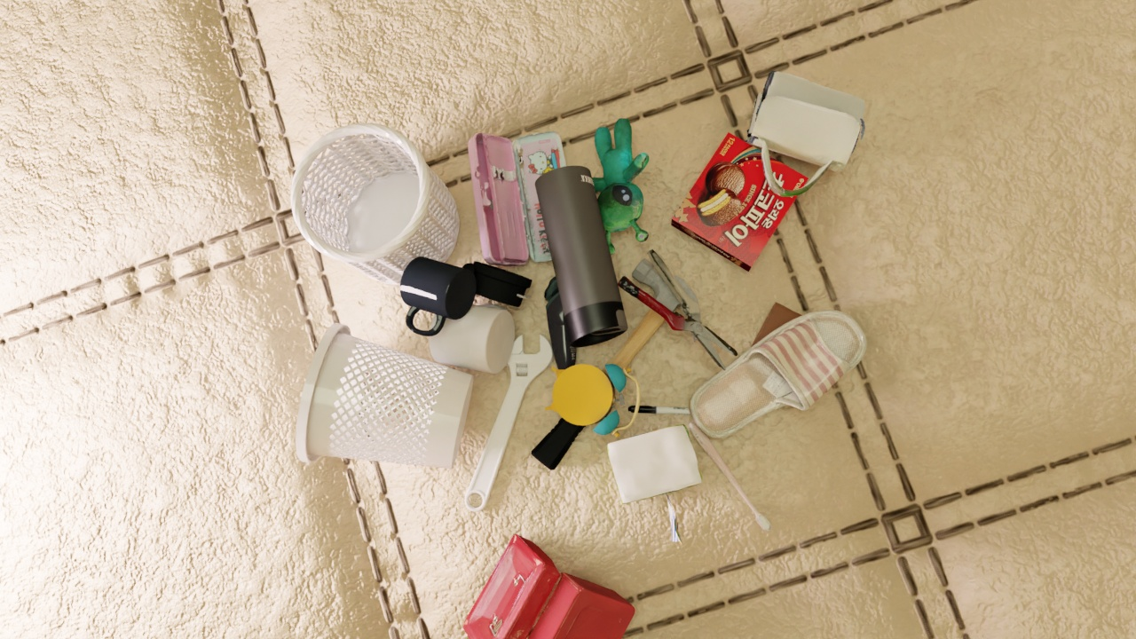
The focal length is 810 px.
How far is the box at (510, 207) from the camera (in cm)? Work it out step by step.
Edges: (516, 138), (516, 265)
Actual span ≈ 18.9 cm
Span in the image = 265 - 138 = 127 px
Distance from the camera = focal length * actual span / span in the image = 810 * 18.9 / 127 = 120.5 cm
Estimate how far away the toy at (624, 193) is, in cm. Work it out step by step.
Edges: (616, 122), (614, 251)
Actual span ≈ 18.9 cm
Span in the image = sqrt((616 - 614)^2 + (251 - 122)^2) = 129 px
Distance from the camera = focal length * actual span / span in the image = 810 * 18.9 / 129 = 118.7 cm
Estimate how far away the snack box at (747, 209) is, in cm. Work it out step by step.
Edges: (778, 160), (718, 253)
Actual span ≈ 16.1 cm
Span in the image = sqrt((778 - 718)^2 + (253 - 160)^2) = 111 px
Distance from the camera = focal length * actual span / span in the image = 810 * 16.1 / 111 = 117.5 cm
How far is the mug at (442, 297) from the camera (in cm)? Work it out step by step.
Edges: (429, 258), (429, 336)
Actual span ≈ 10.6 cm
Span in the image = 336 - 258 = 78 px
Distance from the camera = focal length * actual span / span in the image = 810 * 10.6 / 78 = 110.1 cm
